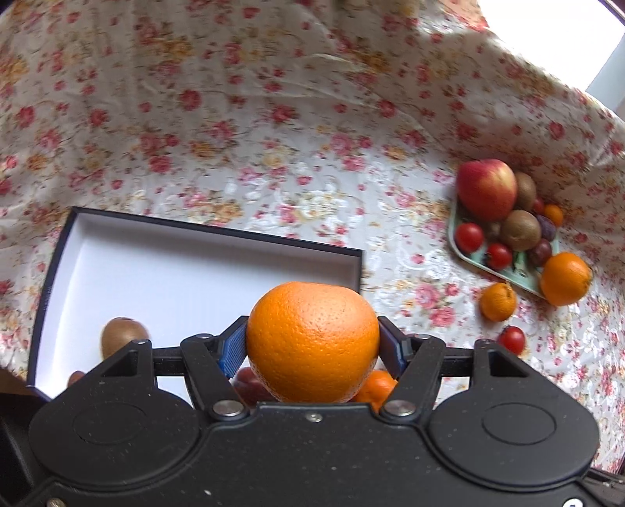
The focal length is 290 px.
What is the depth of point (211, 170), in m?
0.33
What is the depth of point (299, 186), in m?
0.33
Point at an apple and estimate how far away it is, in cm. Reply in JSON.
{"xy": [484, 183], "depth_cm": 26.9}
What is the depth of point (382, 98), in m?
0.31
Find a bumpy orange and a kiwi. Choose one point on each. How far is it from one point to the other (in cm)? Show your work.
Bumpy orange: at (313, 337), depth ≈ 11.3 cm
Kiwi: at (120, 331), depth ≈ 20.3 cm
Difference across the image ≈ 16.9 cm
Depth difference = 20.3 − 11.3 = 9.0 cm
Distance = √(difference across the image² + depth difference²) = √(16.9² + 9.0²) = 19.1 cm
